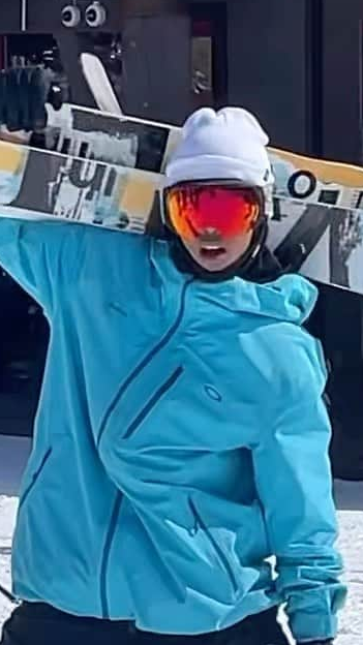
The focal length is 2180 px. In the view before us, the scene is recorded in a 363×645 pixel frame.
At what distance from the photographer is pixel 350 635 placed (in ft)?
23.1

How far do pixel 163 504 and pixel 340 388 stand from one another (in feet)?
34.7

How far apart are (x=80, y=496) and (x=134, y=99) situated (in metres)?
7.05

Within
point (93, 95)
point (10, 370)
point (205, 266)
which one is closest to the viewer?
point (205, 266)

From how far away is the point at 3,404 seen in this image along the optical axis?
565 inches

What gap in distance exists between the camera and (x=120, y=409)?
376cm

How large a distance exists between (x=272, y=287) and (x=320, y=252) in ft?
0.75

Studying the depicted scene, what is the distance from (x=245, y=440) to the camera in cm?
374

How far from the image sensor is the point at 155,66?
35.1ft

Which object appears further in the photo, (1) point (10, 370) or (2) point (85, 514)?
(1) point (10, 370)

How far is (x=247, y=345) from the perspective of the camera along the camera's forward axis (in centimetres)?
374

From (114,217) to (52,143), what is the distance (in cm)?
32

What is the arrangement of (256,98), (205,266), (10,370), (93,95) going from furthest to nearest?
(10,370) > (256,98) > (93,95) > (205,266)

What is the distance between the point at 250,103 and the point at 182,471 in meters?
9.35

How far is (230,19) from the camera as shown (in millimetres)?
12995

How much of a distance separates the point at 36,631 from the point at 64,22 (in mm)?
7665

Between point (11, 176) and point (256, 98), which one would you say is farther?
point (256, 98)

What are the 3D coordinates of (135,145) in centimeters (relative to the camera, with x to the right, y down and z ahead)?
(-9, -34, 415)

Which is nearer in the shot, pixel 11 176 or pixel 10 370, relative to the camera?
pixel 11 176

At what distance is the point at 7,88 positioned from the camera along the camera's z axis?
13.2ft

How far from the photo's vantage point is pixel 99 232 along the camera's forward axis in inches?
152

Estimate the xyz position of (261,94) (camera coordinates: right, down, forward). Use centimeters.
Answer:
(47, -135, 1290)

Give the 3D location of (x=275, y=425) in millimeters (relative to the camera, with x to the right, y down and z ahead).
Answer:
(161, 176, 3730)
